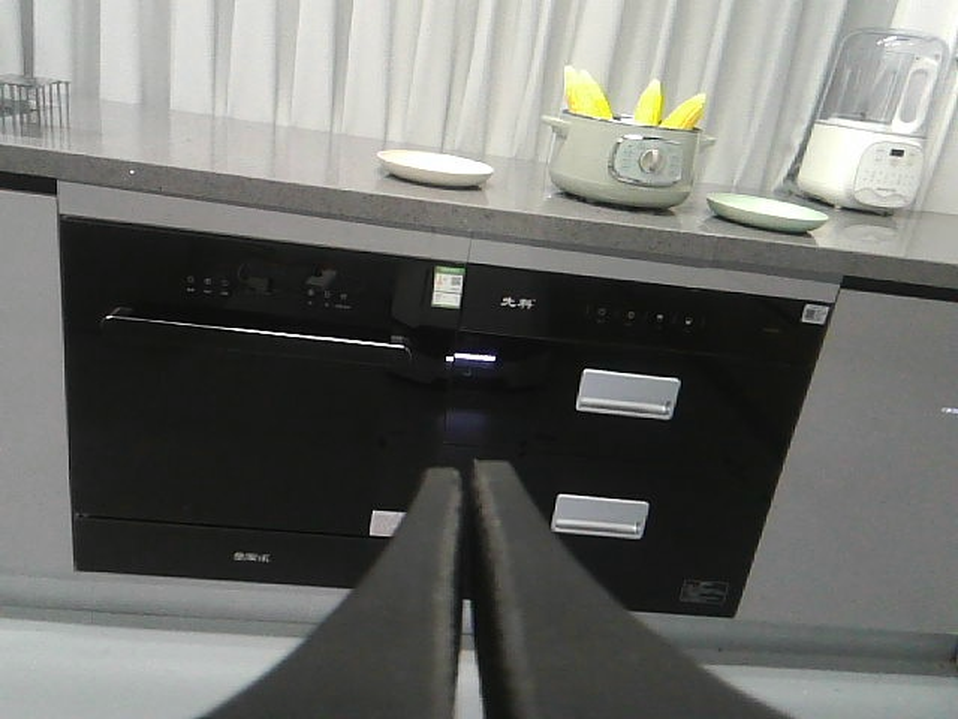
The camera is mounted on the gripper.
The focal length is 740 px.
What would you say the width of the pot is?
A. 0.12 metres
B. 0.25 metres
A
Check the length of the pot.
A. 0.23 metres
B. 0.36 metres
A
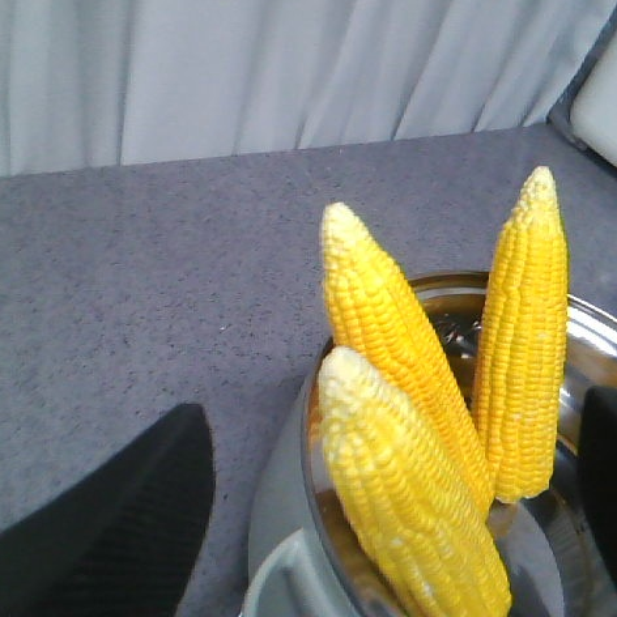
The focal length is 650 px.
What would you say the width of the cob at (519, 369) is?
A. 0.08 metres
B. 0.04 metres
B
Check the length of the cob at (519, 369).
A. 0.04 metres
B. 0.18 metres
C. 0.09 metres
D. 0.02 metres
B
